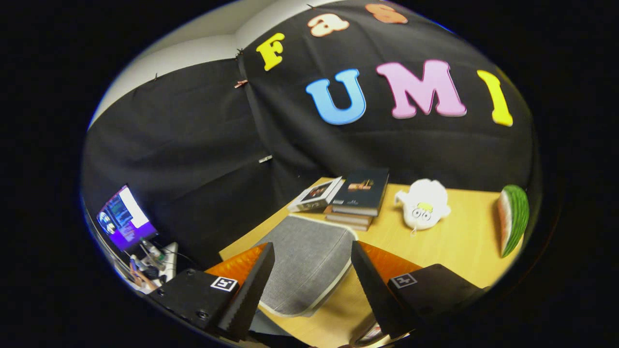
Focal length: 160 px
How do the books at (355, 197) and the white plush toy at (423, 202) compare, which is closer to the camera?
The white plush toy.
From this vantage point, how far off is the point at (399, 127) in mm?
638mm.
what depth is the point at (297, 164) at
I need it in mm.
1158mm.
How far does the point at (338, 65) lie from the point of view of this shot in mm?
610mm.
